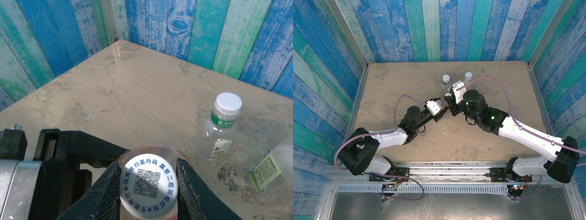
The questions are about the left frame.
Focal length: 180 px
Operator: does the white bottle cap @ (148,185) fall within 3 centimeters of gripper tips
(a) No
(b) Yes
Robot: (b)
